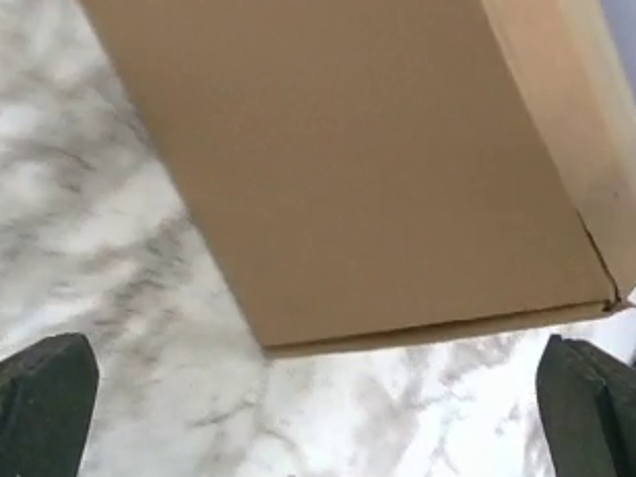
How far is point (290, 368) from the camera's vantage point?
398 mm

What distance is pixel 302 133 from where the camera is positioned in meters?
0.307

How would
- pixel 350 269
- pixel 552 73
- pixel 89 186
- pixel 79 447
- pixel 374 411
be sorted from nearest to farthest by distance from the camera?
pixel 79 447 < pixel 552 73 < pixel 350 269 < pixel 89 186 < pixel 374 411

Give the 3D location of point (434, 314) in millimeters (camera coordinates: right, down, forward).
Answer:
(44, 29, 304)

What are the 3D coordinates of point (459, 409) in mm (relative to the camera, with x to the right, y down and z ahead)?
(83, 101, 472)

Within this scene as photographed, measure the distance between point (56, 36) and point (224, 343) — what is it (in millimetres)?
153

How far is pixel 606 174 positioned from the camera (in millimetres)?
256

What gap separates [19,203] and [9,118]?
0.035 m

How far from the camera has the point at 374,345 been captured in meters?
0.337

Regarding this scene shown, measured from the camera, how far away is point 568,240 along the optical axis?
0.252 m

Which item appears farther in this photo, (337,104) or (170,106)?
(170,106)

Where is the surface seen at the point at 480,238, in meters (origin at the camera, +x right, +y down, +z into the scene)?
(0.055, 0.000, 0.274)

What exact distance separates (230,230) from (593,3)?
177mm

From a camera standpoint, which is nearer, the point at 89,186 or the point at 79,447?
the point at 79,447

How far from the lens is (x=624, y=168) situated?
0.866 ft

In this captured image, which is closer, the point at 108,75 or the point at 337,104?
the point at 337,104

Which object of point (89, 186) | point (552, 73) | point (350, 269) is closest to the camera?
point (552, 73)

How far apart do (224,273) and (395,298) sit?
0.099 metres

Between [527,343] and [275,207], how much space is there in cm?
25.8

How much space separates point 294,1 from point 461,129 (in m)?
0.074

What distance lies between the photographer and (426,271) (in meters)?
0.298

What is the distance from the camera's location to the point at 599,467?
11.2 cm

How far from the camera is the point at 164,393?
35.2 centimetres
